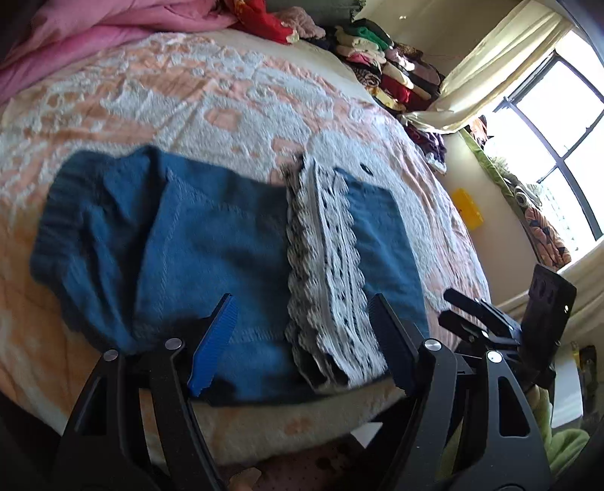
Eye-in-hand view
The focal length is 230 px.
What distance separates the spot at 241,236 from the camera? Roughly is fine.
16 cm
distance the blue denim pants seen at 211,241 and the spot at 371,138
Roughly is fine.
46 cm
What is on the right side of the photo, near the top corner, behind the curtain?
It is a bright window with a dark frame.
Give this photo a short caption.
Robot grippers over folded clothing on a bed
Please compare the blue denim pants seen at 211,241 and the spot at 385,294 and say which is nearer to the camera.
the blue denim pants seen at 211,241
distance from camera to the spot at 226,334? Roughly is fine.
9 cm
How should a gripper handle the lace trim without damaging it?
Pinch it gently together with the sturdier cloth beneath it, and avoid snagging its scalloped edges.
